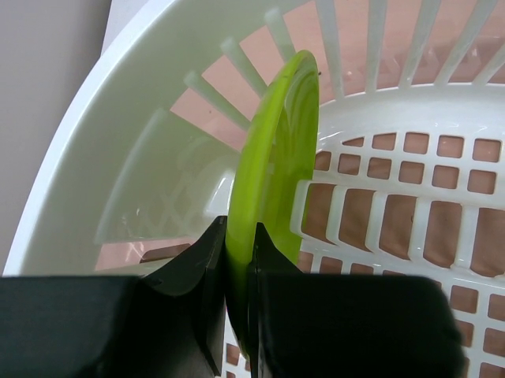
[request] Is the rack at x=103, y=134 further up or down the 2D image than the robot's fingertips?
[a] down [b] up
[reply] b
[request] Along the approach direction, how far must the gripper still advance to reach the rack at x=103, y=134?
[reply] 16 mm
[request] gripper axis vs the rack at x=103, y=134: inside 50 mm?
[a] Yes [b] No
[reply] b
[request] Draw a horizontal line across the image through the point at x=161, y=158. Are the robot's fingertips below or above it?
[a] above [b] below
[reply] b
